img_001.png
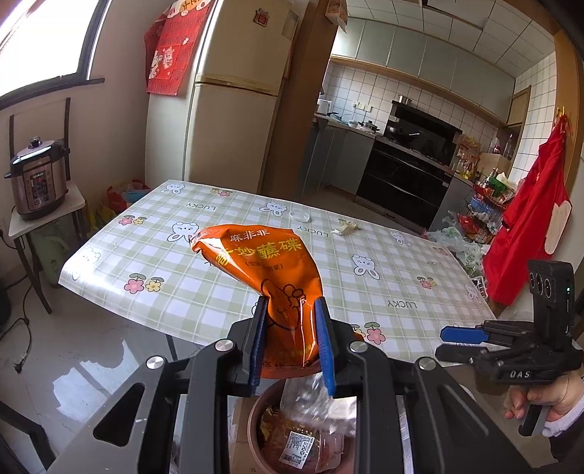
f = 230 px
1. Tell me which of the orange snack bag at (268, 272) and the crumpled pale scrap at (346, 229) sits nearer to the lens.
The orange snack bag
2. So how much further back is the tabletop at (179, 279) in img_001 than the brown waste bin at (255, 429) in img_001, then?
Approx. 118 mm
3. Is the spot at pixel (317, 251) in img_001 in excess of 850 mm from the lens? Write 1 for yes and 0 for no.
0
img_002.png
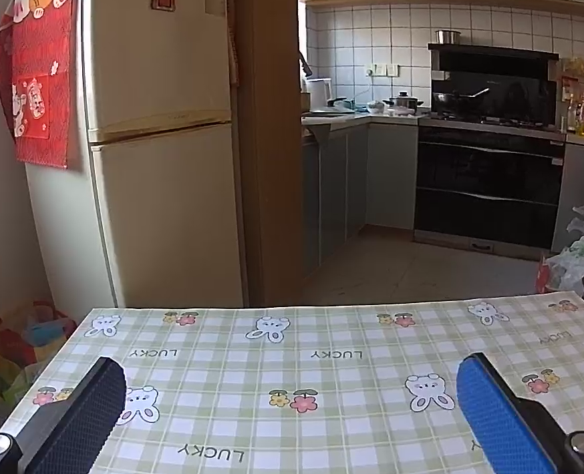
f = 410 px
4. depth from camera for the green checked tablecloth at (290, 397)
Approx. 623 mm
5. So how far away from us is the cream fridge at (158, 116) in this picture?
Approx. 933 mm
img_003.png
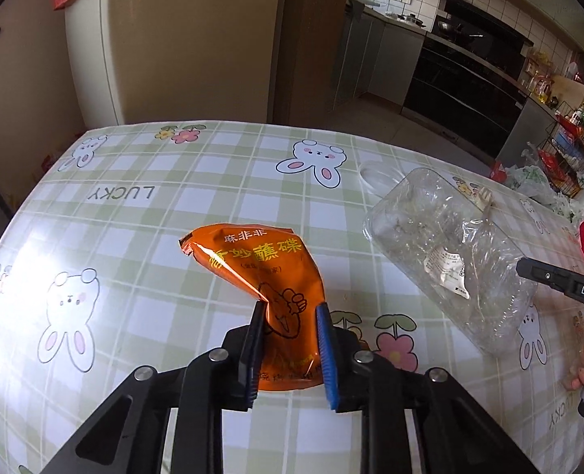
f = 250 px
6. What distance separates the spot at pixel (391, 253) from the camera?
Approx. 222 mm
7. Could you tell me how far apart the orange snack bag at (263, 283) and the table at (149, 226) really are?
Approx. 150 mm
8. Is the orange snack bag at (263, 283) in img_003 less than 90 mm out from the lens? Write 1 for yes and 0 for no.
0
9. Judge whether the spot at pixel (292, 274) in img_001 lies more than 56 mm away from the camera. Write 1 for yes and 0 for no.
1
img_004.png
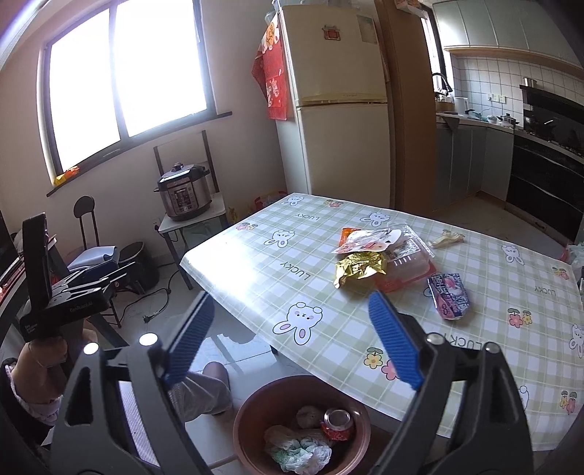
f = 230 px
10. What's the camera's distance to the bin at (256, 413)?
Approx. 372 mm
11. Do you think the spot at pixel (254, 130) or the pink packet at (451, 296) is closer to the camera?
The pink packet at (451, 296)
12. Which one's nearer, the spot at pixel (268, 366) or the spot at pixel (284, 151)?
The spot at pixel (268, 366)
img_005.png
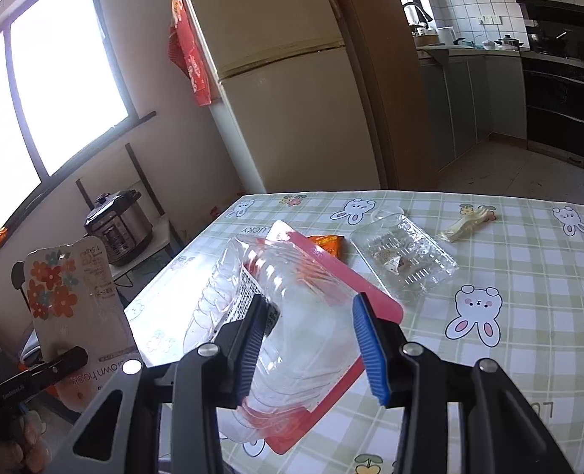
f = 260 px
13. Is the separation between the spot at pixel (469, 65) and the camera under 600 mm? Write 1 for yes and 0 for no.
0
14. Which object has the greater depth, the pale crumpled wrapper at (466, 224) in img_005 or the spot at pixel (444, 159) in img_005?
The spot at pixel (444, 159) in img_005
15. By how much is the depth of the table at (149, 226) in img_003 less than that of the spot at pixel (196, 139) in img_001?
553 mm
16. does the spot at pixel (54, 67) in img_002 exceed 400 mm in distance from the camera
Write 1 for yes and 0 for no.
1
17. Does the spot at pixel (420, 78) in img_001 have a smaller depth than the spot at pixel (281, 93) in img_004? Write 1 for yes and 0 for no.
0
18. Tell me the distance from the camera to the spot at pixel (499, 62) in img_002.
Approx. 2325 mm
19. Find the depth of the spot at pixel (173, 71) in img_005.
Approx. 1020 mm
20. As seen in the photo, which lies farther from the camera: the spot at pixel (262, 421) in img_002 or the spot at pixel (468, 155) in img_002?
The spot at pixel (468, 155) in img_002
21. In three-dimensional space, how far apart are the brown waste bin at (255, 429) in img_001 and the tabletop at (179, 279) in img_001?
Approx. 312 mm
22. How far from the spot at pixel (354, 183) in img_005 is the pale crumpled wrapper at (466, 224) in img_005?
Approx. 640 mm
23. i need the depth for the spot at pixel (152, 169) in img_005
Approx. 1178 mm
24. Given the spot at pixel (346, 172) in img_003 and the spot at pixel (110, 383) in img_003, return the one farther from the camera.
The spot at pixel (346, 172) in img_003
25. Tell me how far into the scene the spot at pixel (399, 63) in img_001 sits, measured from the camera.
Approx. 1823 mm
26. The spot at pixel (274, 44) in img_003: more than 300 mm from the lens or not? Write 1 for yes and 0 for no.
1
